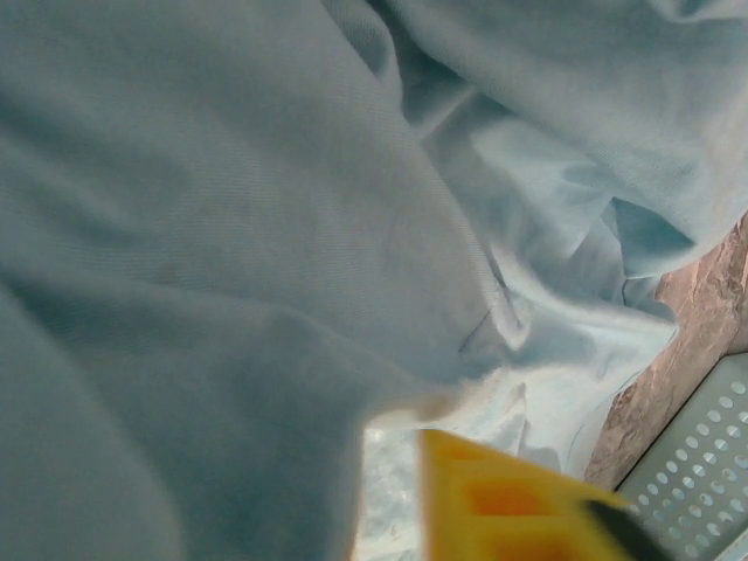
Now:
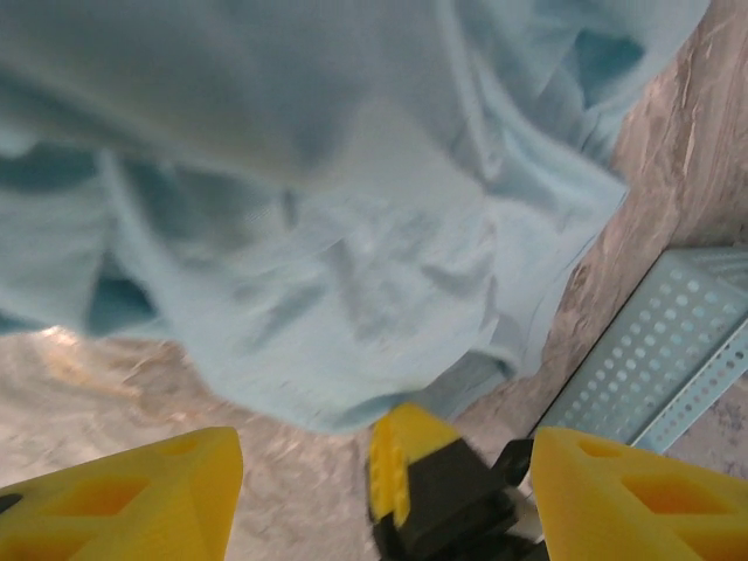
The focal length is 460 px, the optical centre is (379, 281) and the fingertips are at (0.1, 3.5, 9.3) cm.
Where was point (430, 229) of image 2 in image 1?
[448, 412]
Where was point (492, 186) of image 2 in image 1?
[519, 354]
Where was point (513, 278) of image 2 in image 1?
[549, 418]
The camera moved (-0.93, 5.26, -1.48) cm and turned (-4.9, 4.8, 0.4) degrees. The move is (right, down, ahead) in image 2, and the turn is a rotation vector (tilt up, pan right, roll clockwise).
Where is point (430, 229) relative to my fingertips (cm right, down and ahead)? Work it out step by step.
In image 1: (448, 412)
Lens distortion: small
With the camera's turn undone = (448, 412) rotated by (4.9, -4.8, -0.4) degrees = (409, 369)
Parallax in y = 369 - 229 = 140 px
Pixels from centre = 369 - 281 = 88 px
Depth = (focal length × move down - pixels from centre × move ahead) / parallax = (460 × 5.26 - 88 × (-1.48)) / 140 = (2419.6 - (-130.24)) / 140 = 2549.84 / 140 = 18.2 cm
Right of the camera = (x - centre x) × depth / focal length = (430 - 379) × 18.2 / 460 = 2.0 cm
Down from the camera = (y - centre y) × depth / focal length = (229 - 281) × 18.2 / 460 = -2.1 cm
From the fingertips = (right, down, depth) - fingertips = (2.0, -2.1, 18.2) - (0.1, 3.5, 9.3) = (1.9, -5.6, 8.9) cm
Between the fingers? no
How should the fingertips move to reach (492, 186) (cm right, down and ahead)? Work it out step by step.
In image 1: (519, 354)
Lens distortion: small
With the camera's turn undone = (519, 354) rotated by (4.9, -4.8, -0.4) degrees = (477, 312)
Parallax in y = 312 - 186 = 126 px
Pixels from centre = 312 - 281 = 31 px
Depth = (focal length × move down - pixels from centre × move ahead) / parallax = (460 × 5.26 - 31 × (-1.48)) / 126 = (2419.6 - (-45.88)) / 126 = 2465.48 / 126 = 19.6 cm
Right of the camera = (x - centre x) × depth / focal length = (492 - 379) × 19.6 / 460 = 4.8 cm
Down from the camera = (y - centre y) × depth / focal length = (186 - 281) × 19.6 / 460 = -4.0 cm
From the fingertips = (right, down, depth) - fingertips = (4.8, -4.0, 19.6) - (0.1, 3.5, 9.3) = (4.7, -7.5, 10.3) cm
Between the fingers? no
